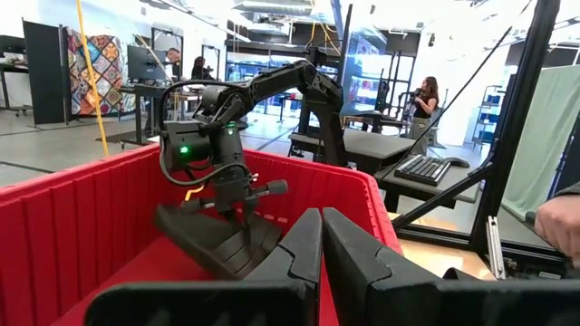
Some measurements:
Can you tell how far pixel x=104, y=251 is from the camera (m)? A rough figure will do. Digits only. 0.4
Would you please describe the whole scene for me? A black robot arm reaches into a red bin, where its gripper is at a dark, flat object, and another pair of black gripper fingers is in the foreground. To the right are a desk with a keyboard and part of a person's hand at the edge of the view. Behind them is a bright, open workspace with desks, screens, a colourful patterned hanging and a woman with long hair standing in the background.
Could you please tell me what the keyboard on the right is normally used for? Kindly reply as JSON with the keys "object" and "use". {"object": "keyboard", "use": "typing text and commands into a computer"}
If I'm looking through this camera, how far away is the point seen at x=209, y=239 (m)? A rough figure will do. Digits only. 0.5
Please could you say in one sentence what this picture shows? The picture shows a black robot arm reaching into a red bin in a bright, busy workspace with desks, screens and people in the background.
